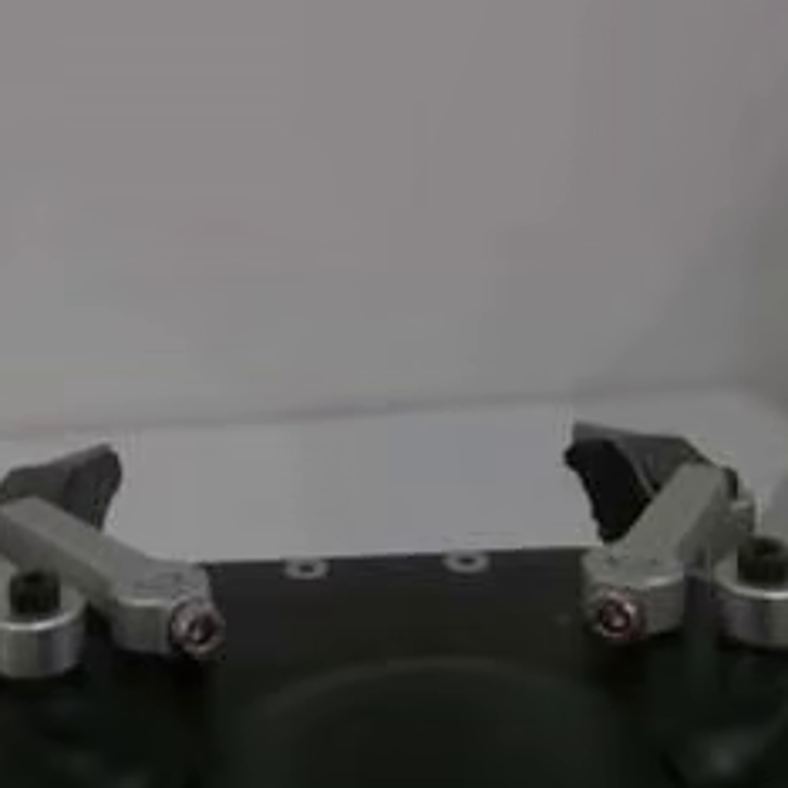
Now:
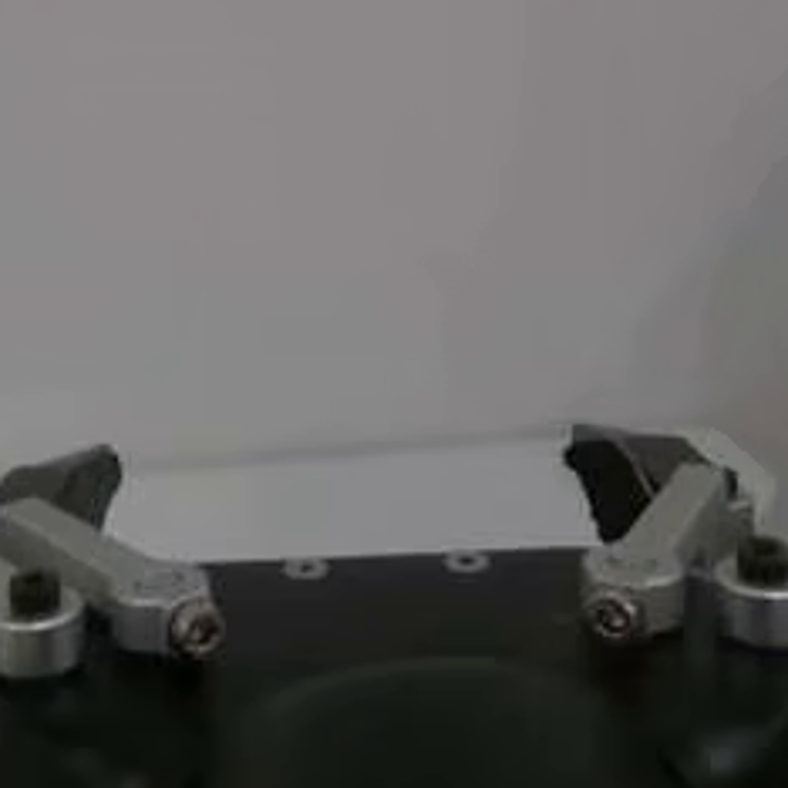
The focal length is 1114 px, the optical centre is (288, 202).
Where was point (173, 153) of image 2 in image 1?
[208, 110]
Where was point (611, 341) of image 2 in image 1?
[645, 301]
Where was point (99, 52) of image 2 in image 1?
[135, 8]
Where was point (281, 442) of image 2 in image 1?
[314, 401]
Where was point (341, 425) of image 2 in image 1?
[374, 384]
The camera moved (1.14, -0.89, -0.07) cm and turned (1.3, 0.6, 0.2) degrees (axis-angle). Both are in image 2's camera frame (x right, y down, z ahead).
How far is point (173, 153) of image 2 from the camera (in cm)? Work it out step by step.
Match in image 1: (208, 110)
Lens distortion: small
Without the rotation = (208, 110) rotated by (-1.3, -0.6, -0.2) degrees = (196, 136)
Disparity in x = 196 − 173 = 23 px
Pixels from centre = 196 − 288 = -92 px
Depth = (focal length × move right − pixels from centre × move ahead) / disparity = (1114 × 1.14 − (-92) × (-0.07)) / 23 = (1269.96 − 6.44) / 23 = 1263.52 / 23 = 54.9 cm
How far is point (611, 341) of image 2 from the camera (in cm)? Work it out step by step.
Match in image 1: (645, 301)
Lens distortion: small
Without the rotation = (645, 301) rotated by (-1.3, -0.6, -0.2) degrees = (633, 325)
Disparity in x = 633 − 611 = 22 px
Pixels from centre = 633 − 288 = 345 px
Depth = (focal length × move right − pixels from centre × move ahead) / disparity = (1114 × 1.14 − 345 × (-0.07)) / 22 = (1269.96 − (-24.15)) / 22 = 1294.11 / 22 = 58.8 cm
